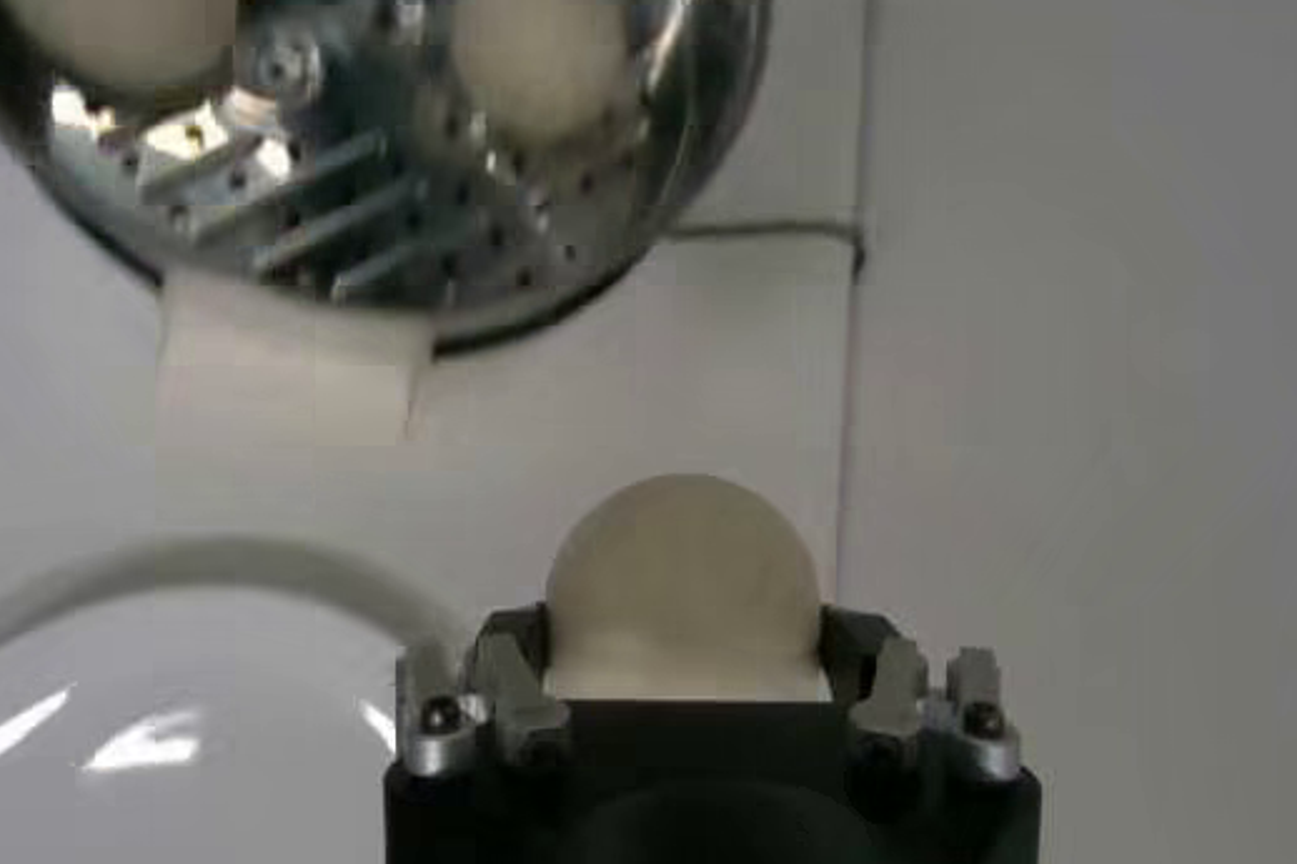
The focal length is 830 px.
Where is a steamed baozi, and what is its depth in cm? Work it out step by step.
Location: (684, 589)
Edge pixels: (547, 587), (817, 587)
Apparent size = 817 - 547 = 270 px
Physical size ≈ 7.4 cm
Depth = focal length · physical size / apparent size = 830 · 7.4 / 270 = 22.7 cm
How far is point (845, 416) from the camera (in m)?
0.57
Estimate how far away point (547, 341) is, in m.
0.51
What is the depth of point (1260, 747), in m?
0.64
